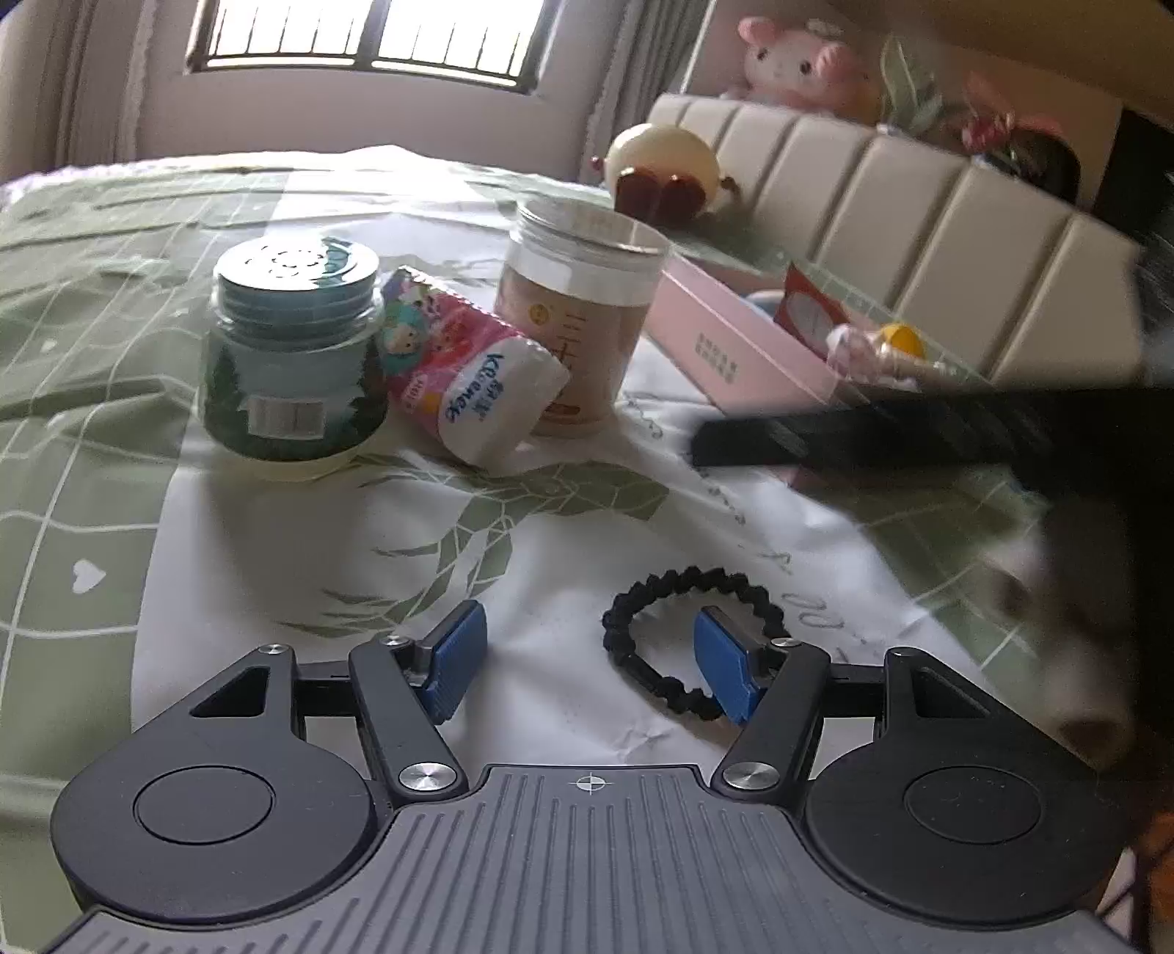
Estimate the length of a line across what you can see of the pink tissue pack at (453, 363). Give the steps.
Physical size ≈ 5.5 cm
Edges: (412, 418), (490, 314)
Size in the image = √((490 - 412)² + (418 - 314)²) = 130 px
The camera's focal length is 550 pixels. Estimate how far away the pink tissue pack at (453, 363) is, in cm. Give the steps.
Distance = focal length · physical size / size in the image = 550 · 5.5 / 130 = 23.3 cm
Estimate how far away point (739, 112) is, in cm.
95.2
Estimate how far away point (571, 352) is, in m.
0.241
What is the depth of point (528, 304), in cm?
23.1
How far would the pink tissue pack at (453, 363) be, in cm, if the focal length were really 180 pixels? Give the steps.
Distance = focal length · physical size / size in the image = 180 · 5.5 / 130 = 7.6 cm
